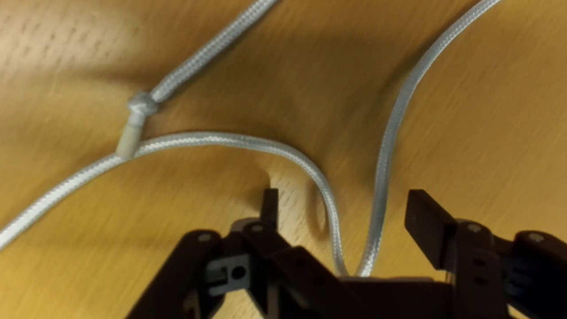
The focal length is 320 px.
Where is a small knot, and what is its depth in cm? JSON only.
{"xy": [142, 105], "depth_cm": 14.4}
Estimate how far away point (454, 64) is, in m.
0.18
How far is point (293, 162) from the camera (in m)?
0.17
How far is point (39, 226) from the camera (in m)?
0.15
